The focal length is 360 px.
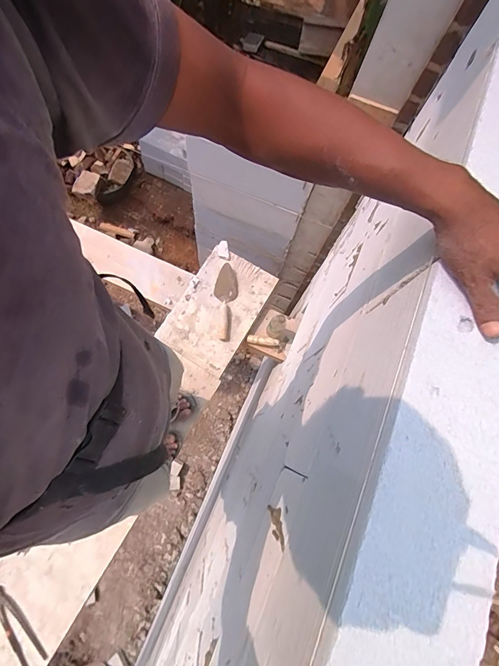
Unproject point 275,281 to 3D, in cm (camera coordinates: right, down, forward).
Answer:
(10.7, -23.6, 157.7)

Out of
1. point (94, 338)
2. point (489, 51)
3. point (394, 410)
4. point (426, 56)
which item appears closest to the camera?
point (94, 338)

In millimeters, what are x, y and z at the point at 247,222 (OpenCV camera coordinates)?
(-15, -530, 1663)

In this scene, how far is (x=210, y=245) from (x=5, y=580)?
1.62 meters

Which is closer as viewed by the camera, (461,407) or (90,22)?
(90,22)

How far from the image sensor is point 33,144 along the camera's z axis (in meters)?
0.19

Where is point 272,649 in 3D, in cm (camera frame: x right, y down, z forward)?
(2.0, 29.6, 37.4)

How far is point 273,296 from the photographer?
2370 millimetres

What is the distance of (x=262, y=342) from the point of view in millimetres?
1522

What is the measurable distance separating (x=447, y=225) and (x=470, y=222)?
0.056 ft

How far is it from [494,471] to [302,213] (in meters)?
1.25

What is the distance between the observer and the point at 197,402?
4.461ft

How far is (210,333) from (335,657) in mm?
1255

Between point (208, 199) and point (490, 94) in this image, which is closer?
point (490, 94)

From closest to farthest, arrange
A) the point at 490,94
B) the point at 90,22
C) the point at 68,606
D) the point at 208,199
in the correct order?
the point at 90,22, the point at 490,94, the point at 68,606, the point at 208,199

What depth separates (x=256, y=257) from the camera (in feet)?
6.34

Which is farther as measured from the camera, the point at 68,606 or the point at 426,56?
the point at 68,606

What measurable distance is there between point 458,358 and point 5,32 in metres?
0.39

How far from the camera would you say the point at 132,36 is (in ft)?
0.71

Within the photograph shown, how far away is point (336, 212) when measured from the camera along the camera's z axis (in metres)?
1.30

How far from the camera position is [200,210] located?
1.72 m

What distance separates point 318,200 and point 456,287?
3.422 ft

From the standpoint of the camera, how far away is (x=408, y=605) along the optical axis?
287mm
